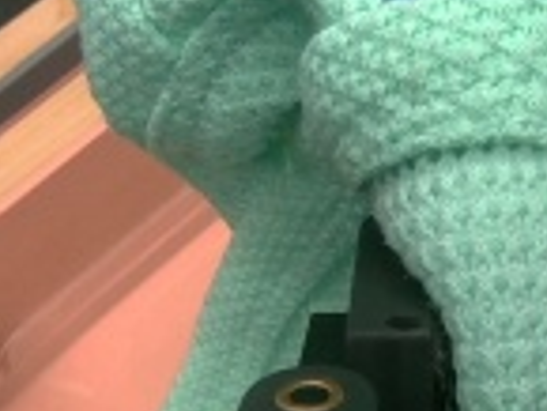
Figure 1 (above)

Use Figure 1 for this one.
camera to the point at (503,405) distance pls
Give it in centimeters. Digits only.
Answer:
7.7
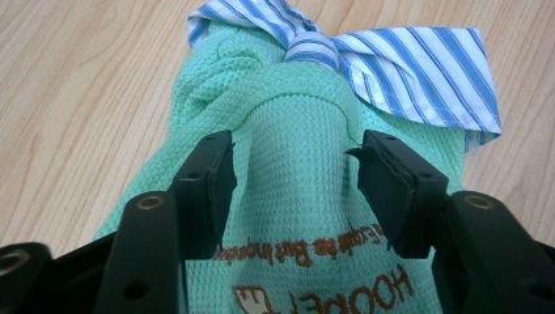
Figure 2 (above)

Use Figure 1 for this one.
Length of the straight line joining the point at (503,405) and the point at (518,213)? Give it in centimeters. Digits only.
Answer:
1.9
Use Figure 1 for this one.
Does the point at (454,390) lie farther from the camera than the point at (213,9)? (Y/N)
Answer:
N.
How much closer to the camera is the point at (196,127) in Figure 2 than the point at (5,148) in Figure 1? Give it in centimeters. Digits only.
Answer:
19.3
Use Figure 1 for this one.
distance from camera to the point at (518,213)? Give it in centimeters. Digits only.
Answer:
8.0
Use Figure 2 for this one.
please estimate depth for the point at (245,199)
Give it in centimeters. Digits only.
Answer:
9.7
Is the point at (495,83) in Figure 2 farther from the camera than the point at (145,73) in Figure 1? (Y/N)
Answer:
Y.
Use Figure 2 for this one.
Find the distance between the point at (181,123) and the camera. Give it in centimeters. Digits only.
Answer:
12.8
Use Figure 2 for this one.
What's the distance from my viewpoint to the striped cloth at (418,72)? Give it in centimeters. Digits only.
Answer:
11.8
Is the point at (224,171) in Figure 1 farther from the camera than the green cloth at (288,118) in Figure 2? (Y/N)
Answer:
Y.
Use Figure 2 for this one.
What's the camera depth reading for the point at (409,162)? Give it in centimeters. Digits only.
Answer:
7.6
